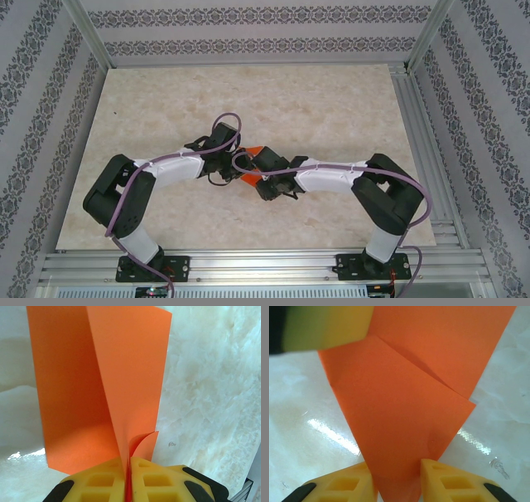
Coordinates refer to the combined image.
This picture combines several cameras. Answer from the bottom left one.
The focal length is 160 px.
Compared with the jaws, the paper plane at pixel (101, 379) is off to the left.
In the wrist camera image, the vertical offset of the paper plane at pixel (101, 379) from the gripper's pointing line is 1.6 inches up.
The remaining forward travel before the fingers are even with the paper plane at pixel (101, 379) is 1.3 inches.
